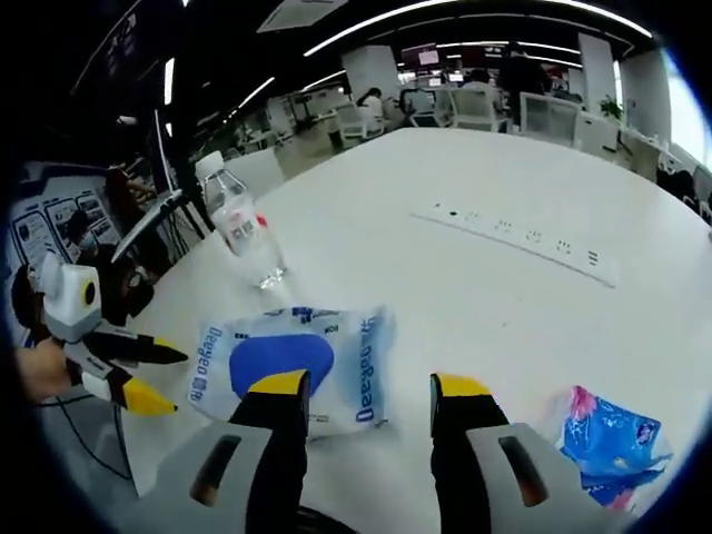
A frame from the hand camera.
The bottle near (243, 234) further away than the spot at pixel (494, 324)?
yes
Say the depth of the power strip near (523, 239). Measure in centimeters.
That's 23.1 centimeters.
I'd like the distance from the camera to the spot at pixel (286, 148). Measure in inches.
The camera is 179.1 inches from the spot at pixel (286, 148).
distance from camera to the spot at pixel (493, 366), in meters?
Somewhere near 0.147 meters.
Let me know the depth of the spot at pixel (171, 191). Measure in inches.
Somewhere near 16.2 inches.
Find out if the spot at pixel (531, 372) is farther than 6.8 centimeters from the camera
yes
